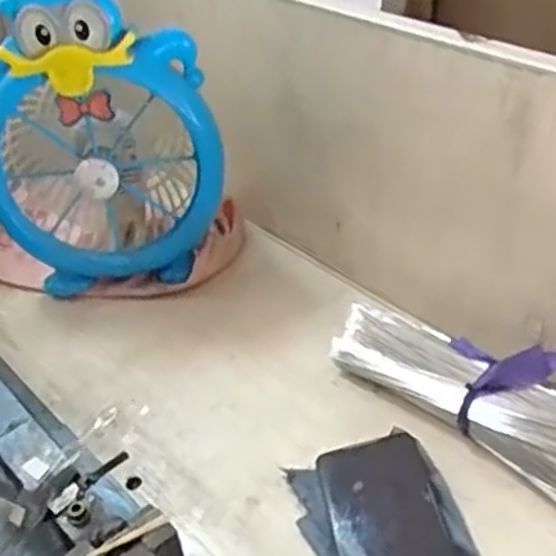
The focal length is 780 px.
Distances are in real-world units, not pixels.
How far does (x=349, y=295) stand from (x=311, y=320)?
0.136 feet

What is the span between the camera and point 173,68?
69.9cm

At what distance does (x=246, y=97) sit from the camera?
2.613 feet

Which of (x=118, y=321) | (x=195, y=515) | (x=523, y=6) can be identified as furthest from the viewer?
(x=523, y=6)

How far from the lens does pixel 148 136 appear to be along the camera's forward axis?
85.4 cm

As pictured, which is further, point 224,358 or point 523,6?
point 523,6

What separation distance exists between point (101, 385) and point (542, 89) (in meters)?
0.445

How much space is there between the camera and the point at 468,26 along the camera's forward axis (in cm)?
210.2

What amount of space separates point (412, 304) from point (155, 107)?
0.349 metres

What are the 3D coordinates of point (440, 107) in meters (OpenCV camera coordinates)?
(0.126, -0.132, 0.613)

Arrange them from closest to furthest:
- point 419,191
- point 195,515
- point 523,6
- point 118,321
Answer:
point 195,515 < point 419,191 < point 118,321 < point 523,6

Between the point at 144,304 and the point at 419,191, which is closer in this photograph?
the point at 419,191

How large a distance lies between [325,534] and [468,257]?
0.848ft

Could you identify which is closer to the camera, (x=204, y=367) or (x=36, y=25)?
(x=36, y=25)

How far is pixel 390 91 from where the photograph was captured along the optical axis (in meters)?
0.652

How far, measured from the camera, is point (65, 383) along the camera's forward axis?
70.4 centimetres

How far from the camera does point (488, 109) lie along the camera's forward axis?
561 millimetres

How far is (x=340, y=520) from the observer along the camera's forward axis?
1.832 ft

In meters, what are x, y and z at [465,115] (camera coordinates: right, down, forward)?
(0.140, -0.121, 0.590)

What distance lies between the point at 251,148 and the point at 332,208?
4.62 inches

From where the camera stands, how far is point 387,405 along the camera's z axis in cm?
65.6

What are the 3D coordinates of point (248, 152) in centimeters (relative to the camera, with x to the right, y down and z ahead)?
(-3.2, -13.2, 83.2)

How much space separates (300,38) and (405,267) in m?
0.225
